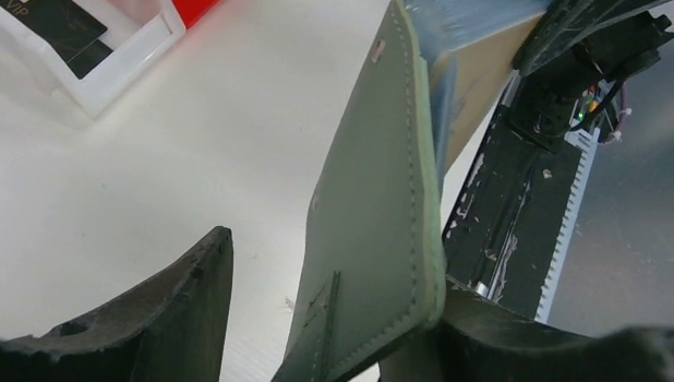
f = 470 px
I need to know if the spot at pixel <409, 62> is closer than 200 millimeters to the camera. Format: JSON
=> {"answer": true}
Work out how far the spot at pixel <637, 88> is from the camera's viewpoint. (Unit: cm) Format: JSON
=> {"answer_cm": 65.0}
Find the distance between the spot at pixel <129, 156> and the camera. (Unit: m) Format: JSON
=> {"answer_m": 0.393}
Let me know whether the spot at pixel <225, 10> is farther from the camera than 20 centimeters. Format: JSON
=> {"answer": true}
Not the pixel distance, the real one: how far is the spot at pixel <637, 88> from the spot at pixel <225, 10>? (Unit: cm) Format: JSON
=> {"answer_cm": 54.8}
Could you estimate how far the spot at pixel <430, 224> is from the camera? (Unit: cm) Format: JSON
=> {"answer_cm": 8.5}
